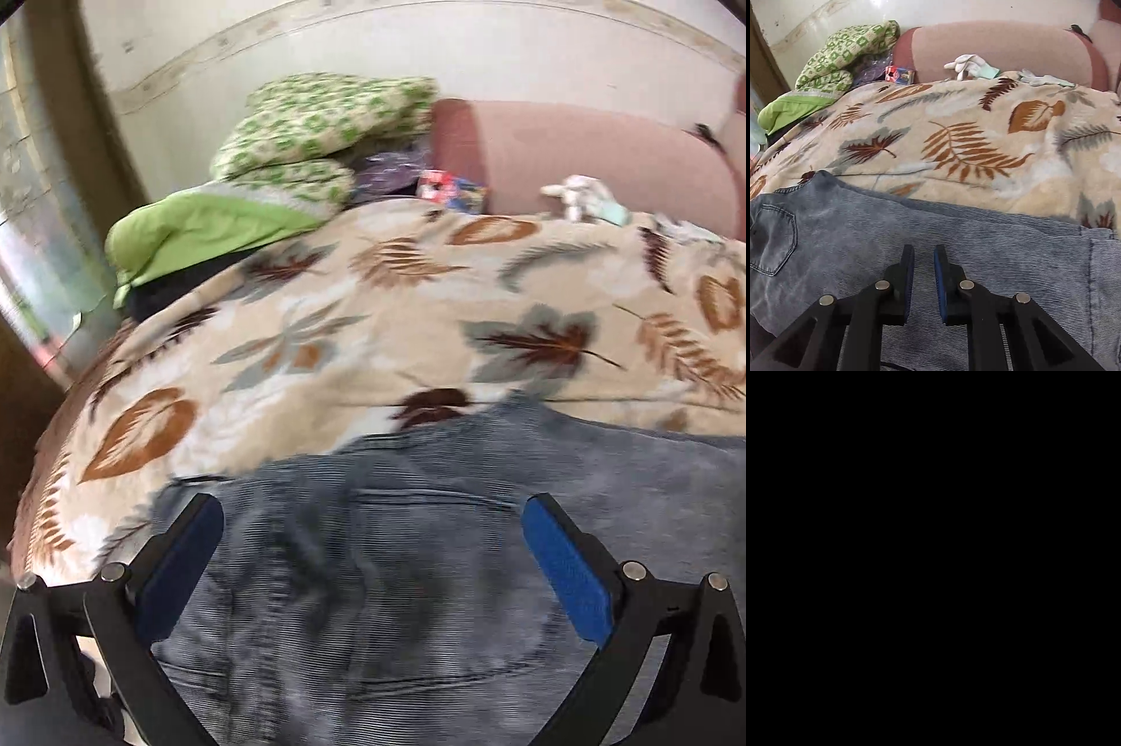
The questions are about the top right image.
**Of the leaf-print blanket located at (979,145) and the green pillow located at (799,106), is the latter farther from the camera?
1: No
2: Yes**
2

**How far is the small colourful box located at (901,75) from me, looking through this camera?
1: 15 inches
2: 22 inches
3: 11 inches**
2

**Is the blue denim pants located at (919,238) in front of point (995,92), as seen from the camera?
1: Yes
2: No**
1

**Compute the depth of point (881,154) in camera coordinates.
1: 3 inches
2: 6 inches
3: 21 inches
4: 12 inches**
4

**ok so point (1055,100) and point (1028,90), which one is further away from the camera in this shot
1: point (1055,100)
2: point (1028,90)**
2

